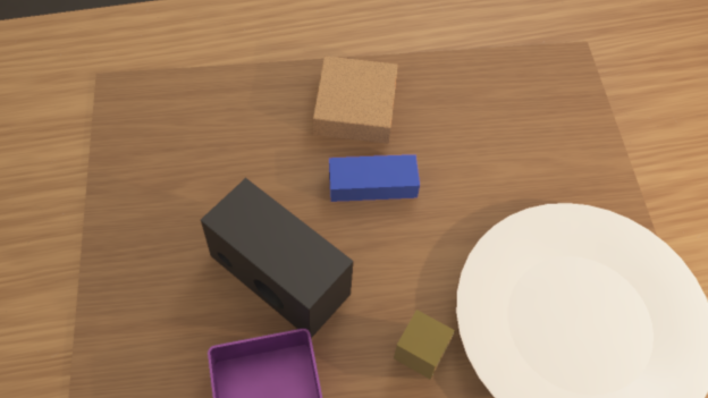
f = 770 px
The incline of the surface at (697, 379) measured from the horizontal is 20 degrees.
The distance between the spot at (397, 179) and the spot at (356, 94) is 106 mm.
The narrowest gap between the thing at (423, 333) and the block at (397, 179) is 131 mm.
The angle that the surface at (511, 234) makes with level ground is 20 degrees.
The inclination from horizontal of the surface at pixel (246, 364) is 0 degrees.
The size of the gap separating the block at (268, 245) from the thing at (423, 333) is 62 mm.
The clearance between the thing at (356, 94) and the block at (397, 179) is 30 mm.
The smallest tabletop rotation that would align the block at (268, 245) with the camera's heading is 54 degrees.
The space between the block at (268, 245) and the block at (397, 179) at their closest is 62 mm.
